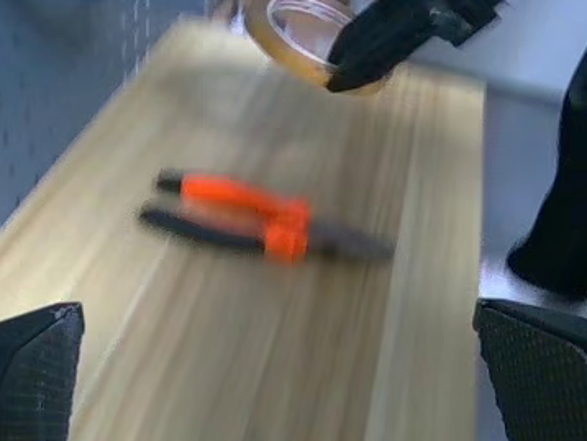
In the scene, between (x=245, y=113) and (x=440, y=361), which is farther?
(x=245, y=113)

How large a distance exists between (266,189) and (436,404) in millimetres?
184

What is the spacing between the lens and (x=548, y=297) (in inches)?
49.17

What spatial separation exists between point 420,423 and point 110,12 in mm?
335

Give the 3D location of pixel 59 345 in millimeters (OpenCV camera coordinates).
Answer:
(-33, 18, 89)

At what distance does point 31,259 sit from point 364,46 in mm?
226

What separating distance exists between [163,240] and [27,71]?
12.3 cm

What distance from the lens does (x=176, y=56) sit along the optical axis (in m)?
0.553

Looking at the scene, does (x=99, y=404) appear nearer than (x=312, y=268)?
Yes

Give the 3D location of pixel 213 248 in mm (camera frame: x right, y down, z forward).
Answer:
(-49, 17, 394)

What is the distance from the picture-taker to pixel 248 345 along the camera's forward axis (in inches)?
13.51

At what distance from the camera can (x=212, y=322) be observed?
0.350 m

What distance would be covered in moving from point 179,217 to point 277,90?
0.189 metres

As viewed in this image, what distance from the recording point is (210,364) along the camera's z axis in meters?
0.327

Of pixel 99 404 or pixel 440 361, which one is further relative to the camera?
pixel 440 361

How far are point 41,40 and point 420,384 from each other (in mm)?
282

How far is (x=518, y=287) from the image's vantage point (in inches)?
49.89

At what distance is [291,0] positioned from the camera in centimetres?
43.5

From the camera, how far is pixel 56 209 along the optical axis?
38.6 centimetres

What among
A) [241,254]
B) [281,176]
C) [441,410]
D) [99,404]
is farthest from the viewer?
[281,176]

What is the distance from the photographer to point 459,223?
1.515ft

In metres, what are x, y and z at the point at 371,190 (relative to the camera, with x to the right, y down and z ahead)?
(0.054, -0.020, 0.469)

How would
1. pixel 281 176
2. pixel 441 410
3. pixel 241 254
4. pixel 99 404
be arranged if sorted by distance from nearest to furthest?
1. pixel 99 404
2. pixel 441 410
3. pixel 241 254
4. pixel 281 176
